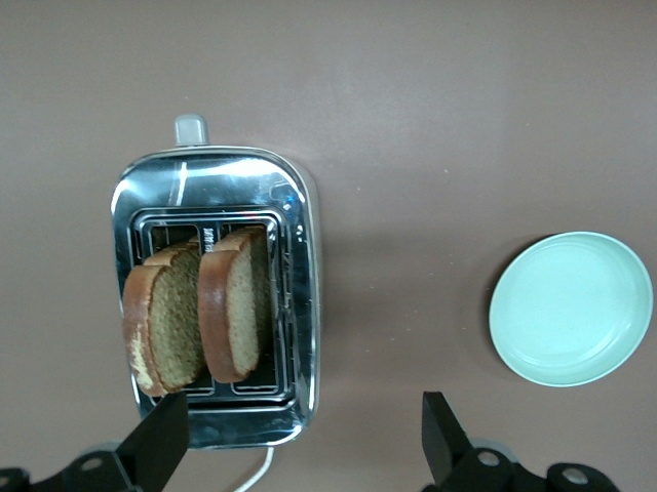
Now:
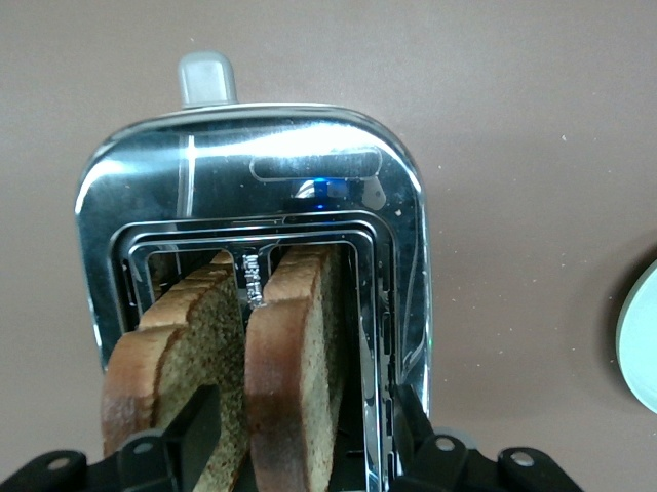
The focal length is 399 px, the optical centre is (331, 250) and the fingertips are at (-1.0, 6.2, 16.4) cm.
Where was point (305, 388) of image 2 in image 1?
[230, 294]
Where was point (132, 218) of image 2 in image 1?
[143, 206]
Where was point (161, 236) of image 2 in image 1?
[158, 217]
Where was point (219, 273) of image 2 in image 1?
[192, 244]
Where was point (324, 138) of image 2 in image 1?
[248, 166]
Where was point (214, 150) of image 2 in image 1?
[190, 170]
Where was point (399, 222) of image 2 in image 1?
[290, 212]
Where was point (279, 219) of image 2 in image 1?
[225, 209]
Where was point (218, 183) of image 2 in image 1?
[191, 188]
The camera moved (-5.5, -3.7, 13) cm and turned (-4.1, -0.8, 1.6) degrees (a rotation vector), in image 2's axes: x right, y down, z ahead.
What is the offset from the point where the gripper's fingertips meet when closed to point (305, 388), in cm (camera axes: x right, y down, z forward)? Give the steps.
In image 1: (230, 294)
Lens distortion: small
Without the rotation = (230, 294) rotated by (4.1, 0.8, -1.6) degrees = (237, 268)
Disparity in y = 268 - 388 = -120 px
Pixels from centre = 268 - 250 = 18 px
Depth = (focal length * move down - pixels from centre * move ahead) / disparity = (399 * (-3.7) - 18 * 13) / (-120) = (-1476.3 - 234) / (-120) = -1710.3 / (-120) = 14.3 cm
Right of the camera = (x - centre x) * depth / focal length = (305 - 331) * 14.3 / 399 = -0.9 cm
Down from the camera = (y - centre y) * depth / focal length = (388 - 250) * 14.3 / 399 = 4.9 cm
Offset = (right, down, depth) - fingertips = (-0.9, 4.9, 14.3) - (-1.0, 6.2, 16.4) = (0.1, -1.3, -2.1) cm
Is that point where the fingertips would close? maybe
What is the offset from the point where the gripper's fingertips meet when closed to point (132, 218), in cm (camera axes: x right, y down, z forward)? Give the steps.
In image 1: (143, 206)
Lens distortion: small
Without the rotation = (143, 206) rotated by (4.1, 0.8, -1.6) degrees = (146, 182)
Disparity in y = 182 - 218 = -36 px
Pixels from centre = 182 - 250 = -68 px
Depth = (focal length * move down - pixels from centre * move ahead) / disparity = (399 * (-3.7) - (-68) * 13) / (-36) = (-1476.3 - (-884)) / (-36) = -592.3 / (-36) = 16.5 cm
Right of the camera = (x - centre x) * depth / focal length = (132 - 331) * 16.5 / 399 = -8.2 cm
Down from the camera = (y - centre y) * depth / focal length = (218 - 250) * 16.5 / 399 = -1.3 cm
Offset = (right, down, depth) - fingertips = (-8.2, -1.3, 16.5) - (-1.0, 6.2, 16.4) = (-7.2, -7.5, 0.1) cm
Is that point where the fingertips would close? no
